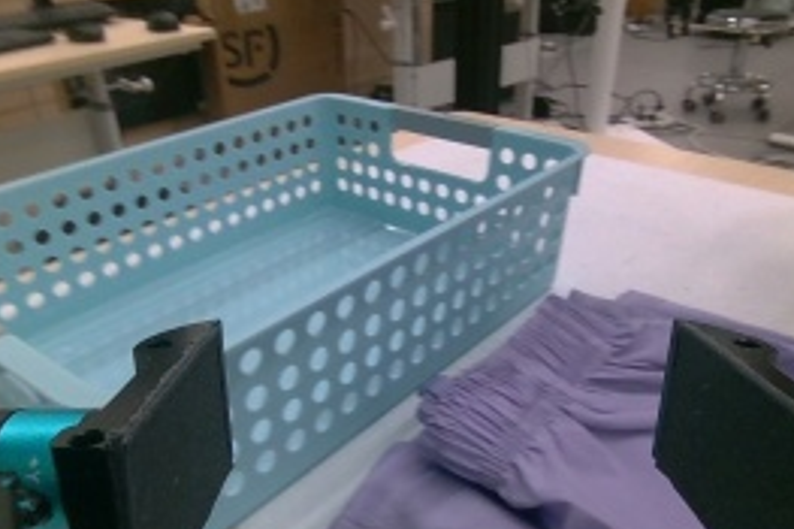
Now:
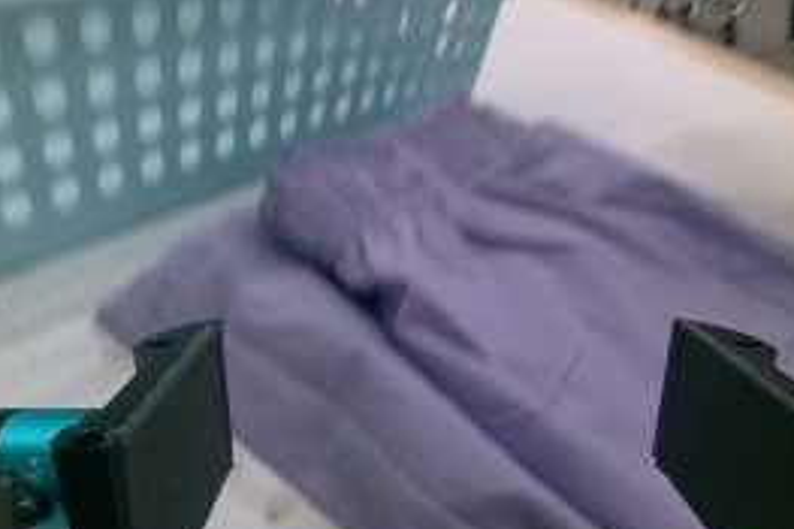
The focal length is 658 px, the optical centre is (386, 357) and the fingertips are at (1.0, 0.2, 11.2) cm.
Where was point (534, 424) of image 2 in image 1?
out of view
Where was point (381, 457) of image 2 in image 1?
out of view
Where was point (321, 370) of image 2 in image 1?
out of view
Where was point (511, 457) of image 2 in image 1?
out of view
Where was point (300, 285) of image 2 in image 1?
[472, 510]
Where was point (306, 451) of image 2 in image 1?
out of view
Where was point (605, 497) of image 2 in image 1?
out of view
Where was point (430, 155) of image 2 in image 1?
[545, 361]
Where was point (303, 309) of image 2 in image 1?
out of view
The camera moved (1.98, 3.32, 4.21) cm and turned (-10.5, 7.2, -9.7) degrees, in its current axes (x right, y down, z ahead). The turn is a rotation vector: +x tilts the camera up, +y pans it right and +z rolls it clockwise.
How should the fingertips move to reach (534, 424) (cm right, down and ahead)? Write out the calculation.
In image 1: out of view, so can't triangulate
Depth: about 16.0 cm
Right of the camera = (x - centre x) * depth / focal length = (534 - 386) * 16.0 / 658 = 3.6 cm
Down from the camera = (y - centre y) * depth / focal length = (424 - 357) * 16.0 / 658 = 1.6 cm
Offset = (right, down, depth) - fingertips = (3.6, 1.6, 16.0) - (1.0, 0.2, 11.2) = (2.6, 1.4, 4.8) cm
Is that point where the fingertips would close? no
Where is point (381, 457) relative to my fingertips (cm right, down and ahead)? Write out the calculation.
In image 1: out of view, so can't triangulate
Depth: about 15.7 cm
Right of the camera = (x - centre x) * depth / focal length = (381 - 386) * 15.7 / 658 = -0.1 cm
Down from the camera = (y - centre y) * depth / focal length = (457 - 357) * 15.7 / 658 = 2.4 cm
Offset = (right, down, depth) - fingertips = (-0.1, 2.4, 15.7) - (1.0, 0.2, 11.2) = (-1.1, 2.2, 4.5) cm
Is that point where the fingertips would close? no
